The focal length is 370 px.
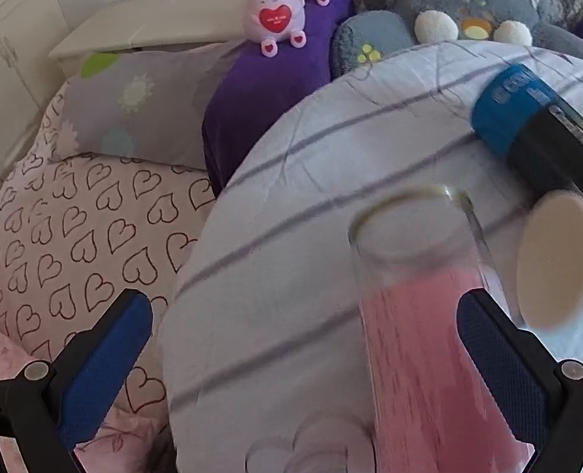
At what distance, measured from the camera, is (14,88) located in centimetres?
122.8

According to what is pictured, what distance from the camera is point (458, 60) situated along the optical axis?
296 mm

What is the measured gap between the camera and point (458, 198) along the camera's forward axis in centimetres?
16.4

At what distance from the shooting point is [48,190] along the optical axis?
3.011ft

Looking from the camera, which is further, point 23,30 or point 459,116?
point 23,30

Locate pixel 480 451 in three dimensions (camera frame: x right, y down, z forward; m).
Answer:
(0.063, 0.077, 0.100)

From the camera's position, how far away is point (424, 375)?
4.83 inches

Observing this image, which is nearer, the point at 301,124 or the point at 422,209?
the point at 422,209

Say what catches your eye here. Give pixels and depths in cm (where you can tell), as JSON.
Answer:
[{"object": "clear heart-shaped dish", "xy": [304, 468]}, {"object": "pink label", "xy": [424, 331], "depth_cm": 12.9}]

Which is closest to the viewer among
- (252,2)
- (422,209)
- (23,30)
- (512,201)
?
(422,209)

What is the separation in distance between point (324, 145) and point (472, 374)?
19.4 cm

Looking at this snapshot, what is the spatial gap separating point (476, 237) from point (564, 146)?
0.303 feet

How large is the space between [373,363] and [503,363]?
0.071m

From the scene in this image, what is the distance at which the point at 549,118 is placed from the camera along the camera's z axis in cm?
17.5

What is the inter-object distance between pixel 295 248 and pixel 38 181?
3.557 ft

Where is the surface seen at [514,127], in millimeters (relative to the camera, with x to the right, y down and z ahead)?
(140, -64, 193)

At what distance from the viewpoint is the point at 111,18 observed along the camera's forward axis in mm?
1133

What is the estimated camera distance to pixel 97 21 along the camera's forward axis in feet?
3.792
